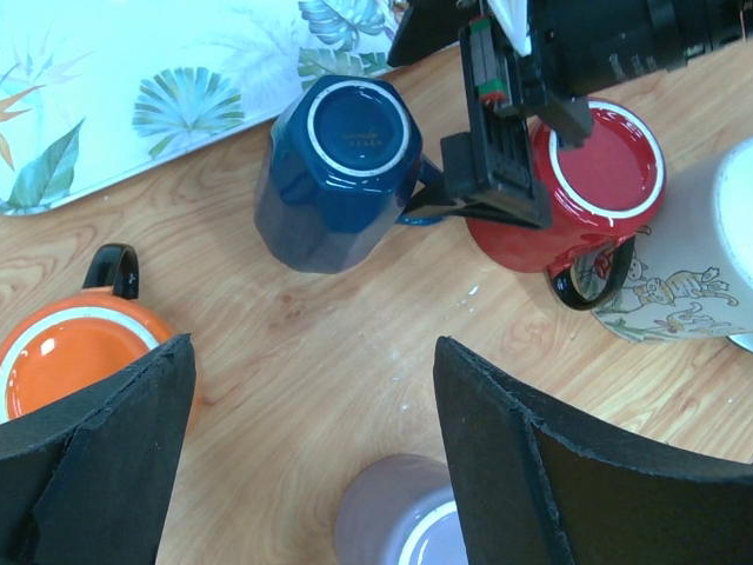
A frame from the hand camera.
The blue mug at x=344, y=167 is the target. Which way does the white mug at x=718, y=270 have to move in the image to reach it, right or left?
left
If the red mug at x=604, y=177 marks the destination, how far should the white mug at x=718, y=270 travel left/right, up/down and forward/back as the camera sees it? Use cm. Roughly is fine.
5 left, 5 up, 2 forward
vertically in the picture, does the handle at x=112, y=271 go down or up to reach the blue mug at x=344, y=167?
up
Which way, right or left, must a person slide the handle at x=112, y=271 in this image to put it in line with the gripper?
right
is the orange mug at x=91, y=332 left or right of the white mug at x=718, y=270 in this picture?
left
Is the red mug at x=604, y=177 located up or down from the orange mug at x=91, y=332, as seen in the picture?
up
